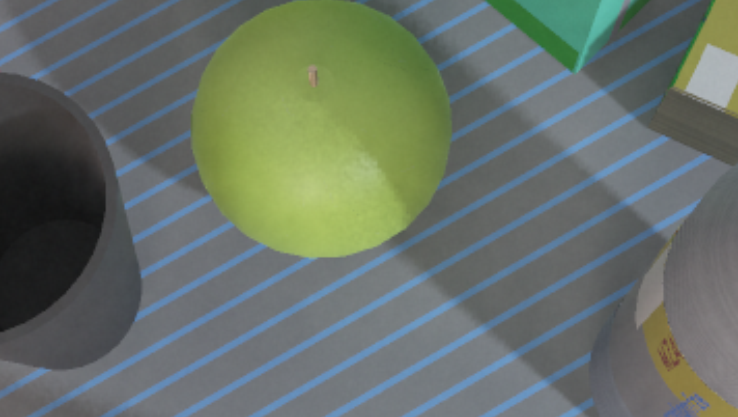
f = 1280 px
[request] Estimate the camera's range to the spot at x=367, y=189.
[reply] 37.1 cm
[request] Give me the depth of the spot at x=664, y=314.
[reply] 30.7 cm
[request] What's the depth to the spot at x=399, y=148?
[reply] 37.1 cm
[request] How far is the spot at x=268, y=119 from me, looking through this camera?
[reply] 36.6 cm
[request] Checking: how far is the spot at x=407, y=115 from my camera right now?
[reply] 37.2 cm
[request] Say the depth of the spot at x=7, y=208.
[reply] 41.0 cm
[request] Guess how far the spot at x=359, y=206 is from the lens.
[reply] 37.3 cm
